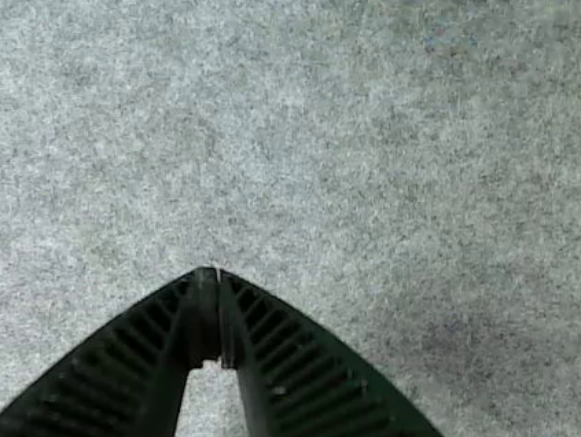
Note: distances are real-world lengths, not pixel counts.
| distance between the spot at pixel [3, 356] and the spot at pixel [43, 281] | 3.7 cm |
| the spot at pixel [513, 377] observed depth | 25.7 cm |
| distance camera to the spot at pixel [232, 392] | 25.3 cm |
